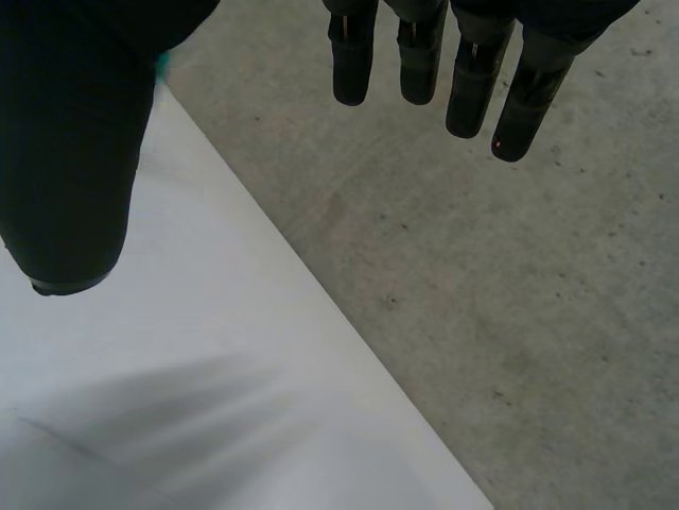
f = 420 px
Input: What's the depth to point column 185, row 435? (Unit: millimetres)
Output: 246
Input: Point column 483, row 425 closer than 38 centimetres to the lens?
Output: no
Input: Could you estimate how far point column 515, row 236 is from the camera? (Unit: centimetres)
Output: 60.7
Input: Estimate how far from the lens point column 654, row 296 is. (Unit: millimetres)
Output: 540
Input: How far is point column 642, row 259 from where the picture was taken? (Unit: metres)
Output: 0.548
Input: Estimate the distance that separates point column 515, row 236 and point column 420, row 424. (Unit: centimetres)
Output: 30.1
